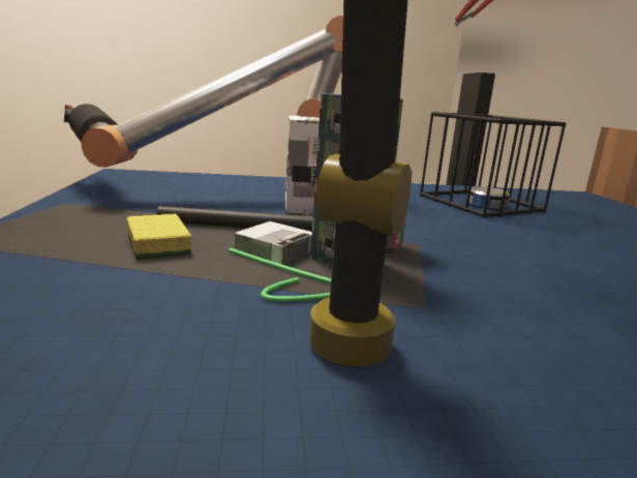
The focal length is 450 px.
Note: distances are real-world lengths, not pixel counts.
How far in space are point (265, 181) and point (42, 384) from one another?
2.660 ft

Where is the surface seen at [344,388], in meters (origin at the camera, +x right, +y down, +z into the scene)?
(0.020, 0.115, 0.347)

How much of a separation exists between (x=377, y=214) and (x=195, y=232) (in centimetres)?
42.1

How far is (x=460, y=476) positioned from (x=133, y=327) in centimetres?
29.7

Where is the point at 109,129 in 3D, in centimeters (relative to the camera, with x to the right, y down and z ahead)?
(-35.2, -18.3, 76.8)

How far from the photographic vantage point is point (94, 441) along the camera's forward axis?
28.1cm

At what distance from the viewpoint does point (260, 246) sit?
59.2cm

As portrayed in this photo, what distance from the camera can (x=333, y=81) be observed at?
3.110 ft

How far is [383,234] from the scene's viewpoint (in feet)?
1.175

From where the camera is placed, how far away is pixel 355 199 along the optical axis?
337 mm

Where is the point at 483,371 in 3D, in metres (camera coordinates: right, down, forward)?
(0.139, 0.112, 0.380)

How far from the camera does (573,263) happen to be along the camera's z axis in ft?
2.188

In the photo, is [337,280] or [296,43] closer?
[337,280]

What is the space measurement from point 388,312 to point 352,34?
0.225 meters

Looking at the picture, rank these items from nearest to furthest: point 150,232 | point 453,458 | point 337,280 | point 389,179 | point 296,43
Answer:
point 453,458, point 389,179, point 337,280, point 150,232, point 296,43

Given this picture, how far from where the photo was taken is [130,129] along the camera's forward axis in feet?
2.590

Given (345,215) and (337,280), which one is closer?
(345,215)

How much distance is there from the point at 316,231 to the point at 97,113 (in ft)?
1.755

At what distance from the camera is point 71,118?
890mm

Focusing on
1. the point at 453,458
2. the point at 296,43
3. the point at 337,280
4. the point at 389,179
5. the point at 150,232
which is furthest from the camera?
the point at 296,43

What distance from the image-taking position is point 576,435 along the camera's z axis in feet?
1.027

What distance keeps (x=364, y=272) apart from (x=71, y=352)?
9.68 inches

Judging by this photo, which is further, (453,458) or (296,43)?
(296,43)
